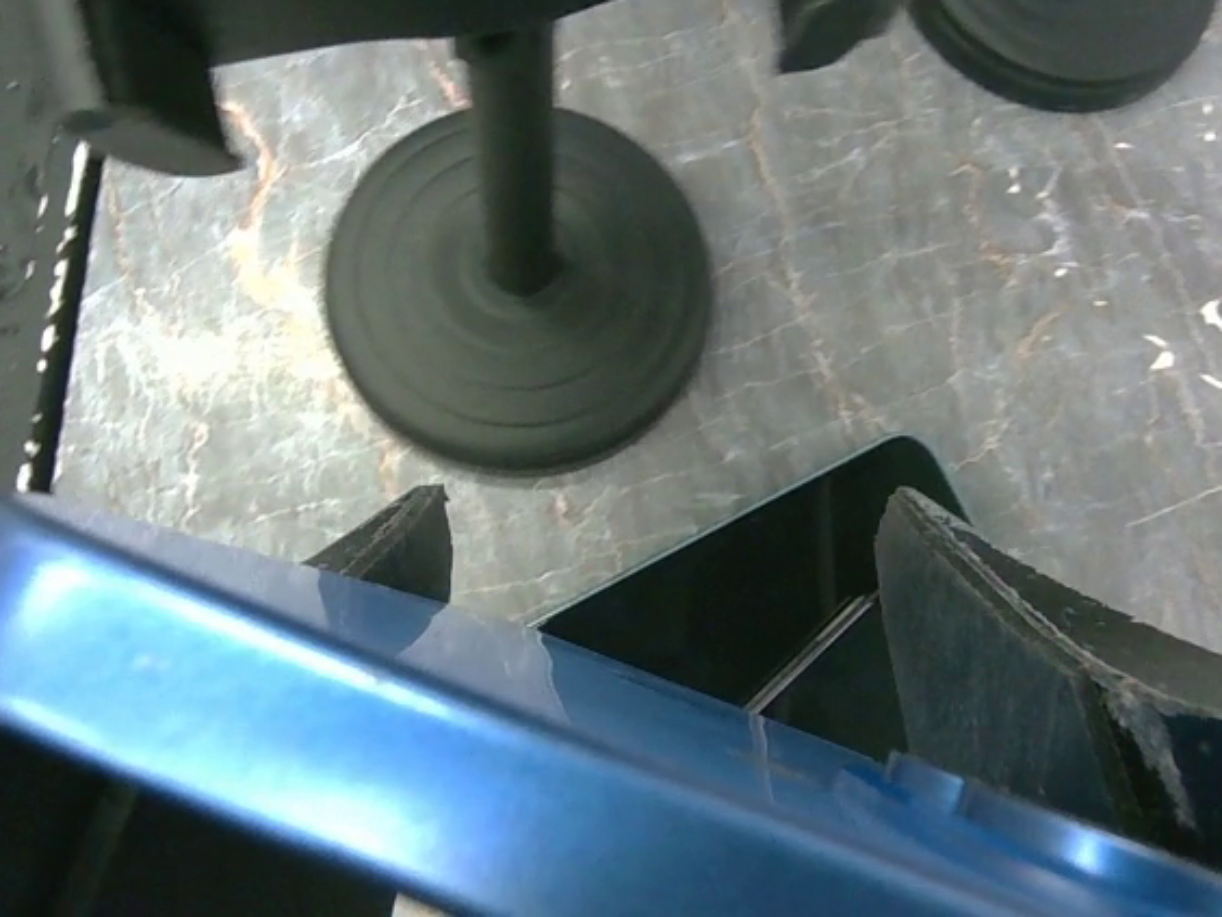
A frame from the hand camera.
Work out how far the stand seen at 516,282 is from the camera's viewpoint. -> 0.262 m.
What's the minimum gripper opening that fits around the stand seen at 516,282? -> Somewhere near 0.111 m.
